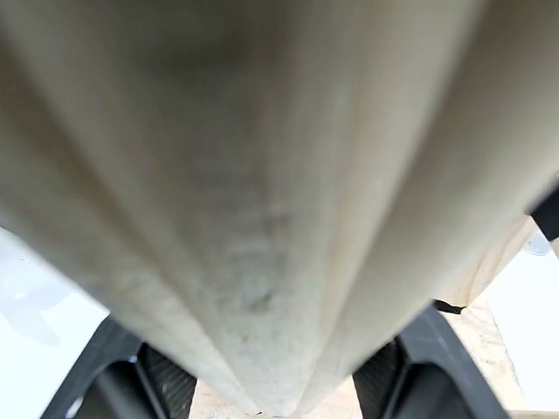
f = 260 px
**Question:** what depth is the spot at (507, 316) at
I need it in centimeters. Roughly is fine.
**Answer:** I'd say 26 cm.

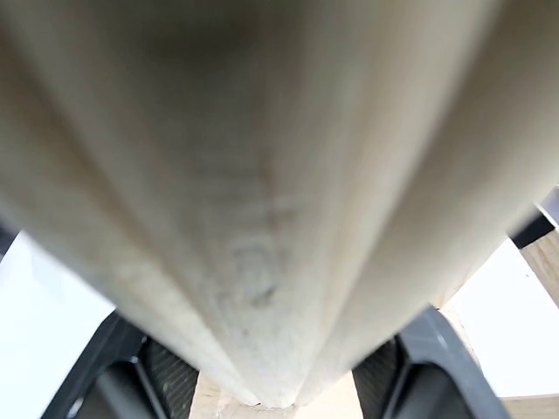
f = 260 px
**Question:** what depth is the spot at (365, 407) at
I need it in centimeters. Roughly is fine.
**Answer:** I'd say 7 cm.

